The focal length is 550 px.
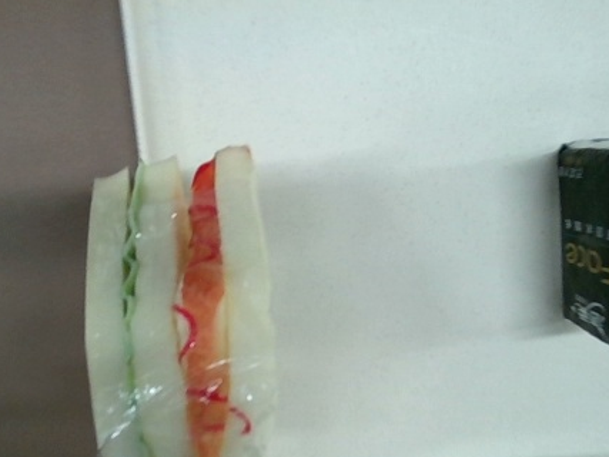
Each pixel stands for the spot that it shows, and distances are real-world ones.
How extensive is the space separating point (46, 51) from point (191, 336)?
0.159 m

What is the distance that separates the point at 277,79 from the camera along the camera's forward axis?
0.225m

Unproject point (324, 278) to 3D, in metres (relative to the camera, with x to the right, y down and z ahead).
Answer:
(0.008, 0.022, 0.238)

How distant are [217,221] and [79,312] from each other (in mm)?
133

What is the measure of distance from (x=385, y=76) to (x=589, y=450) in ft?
0.635

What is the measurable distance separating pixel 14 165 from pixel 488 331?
0.705 ft

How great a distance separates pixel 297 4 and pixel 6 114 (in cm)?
12.5

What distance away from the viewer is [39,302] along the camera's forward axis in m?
0.235

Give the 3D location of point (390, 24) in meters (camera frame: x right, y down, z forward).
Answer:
(0.032, -0.078, 0.224)

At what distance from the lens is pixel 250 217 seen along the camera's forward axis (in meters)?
0.140

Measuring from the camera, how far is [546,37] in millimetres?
228

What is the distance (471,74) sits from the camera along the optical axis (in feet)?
0.749

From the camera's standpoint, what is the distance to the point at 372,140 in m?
0.230

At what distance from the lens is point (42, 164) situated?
0.226m

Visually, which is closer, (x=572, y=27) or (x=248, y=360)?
(x=248, y=360)

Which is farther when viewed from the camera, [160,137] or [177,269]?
[160,137]

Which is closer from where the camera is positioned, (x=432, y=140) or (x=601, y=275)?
(x=601, y=275)

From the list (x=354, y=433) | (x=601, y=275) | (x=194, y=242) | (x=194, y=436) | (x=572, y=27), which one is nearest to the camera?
(x=194, y=436)

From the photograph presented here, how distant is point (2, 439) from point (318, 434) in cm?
15.1

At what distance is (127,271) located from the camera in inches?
5.16

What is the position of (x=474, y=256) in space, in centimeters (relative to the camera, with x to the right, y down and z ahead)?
(7.1, 1.3, 24.0)

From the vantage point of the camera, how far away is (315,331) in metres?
0.241

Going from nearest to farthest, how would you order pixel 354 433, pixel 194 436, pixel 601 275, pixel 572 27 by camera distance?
pixel 194 436
pixel 601 275
pixel 572 27
pixel 354 433
